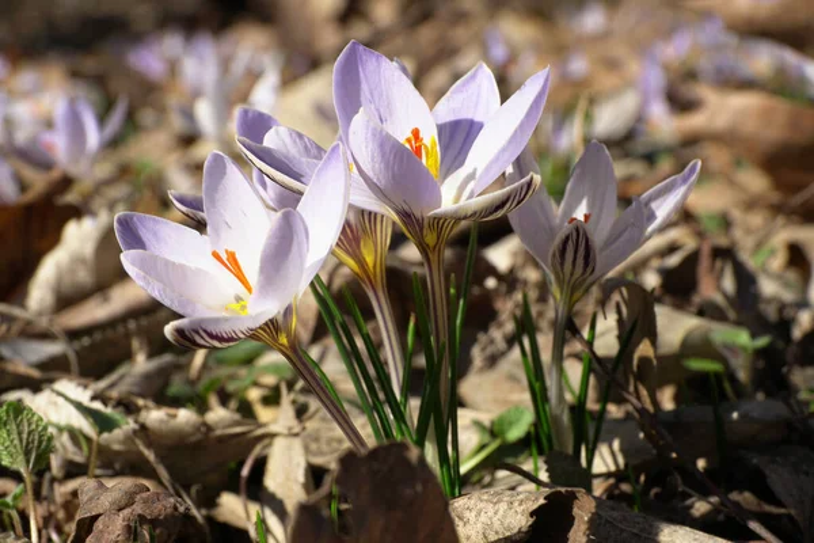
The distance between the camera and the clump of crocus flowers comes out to 13.0 in.
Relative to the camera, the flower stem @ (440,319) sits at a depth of 13.1 in.
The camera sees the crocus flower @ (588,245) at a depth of 13.0 in.
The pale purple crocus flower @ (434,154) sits 12.9 in from the camera.
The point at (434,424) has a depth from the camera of 13.2 in.
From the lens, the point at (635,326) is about 14.2 in away.
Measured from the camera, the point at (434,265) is 13.0 in away.
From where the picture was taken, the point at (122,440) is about 15.3 in away.
